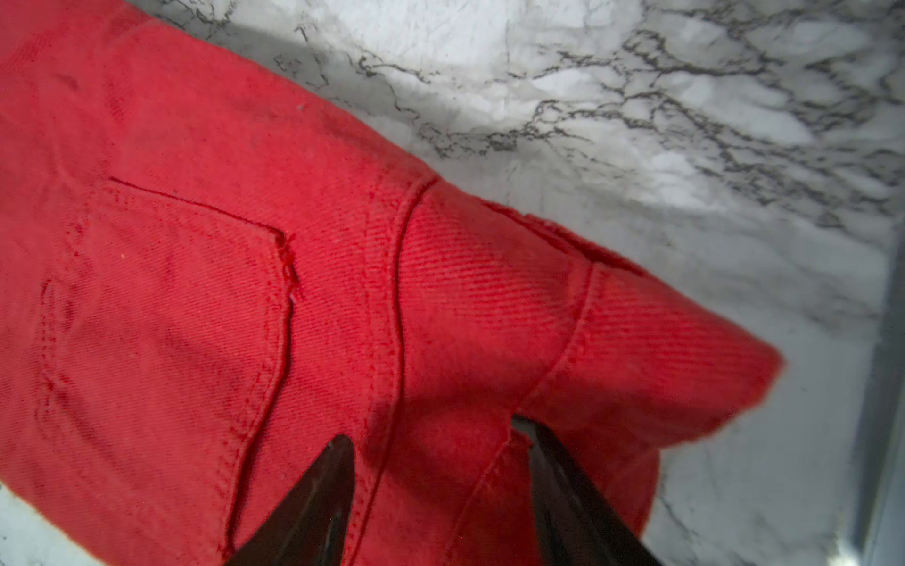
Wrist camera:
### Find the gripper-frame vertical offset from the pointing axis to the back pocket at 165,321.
up 0.022 m

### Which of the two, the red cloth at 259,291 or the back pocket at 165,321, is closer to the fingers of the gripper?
the red cloth

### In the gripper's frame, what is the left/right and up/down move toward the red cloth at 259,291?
left 0.060 m / up 0.037 m

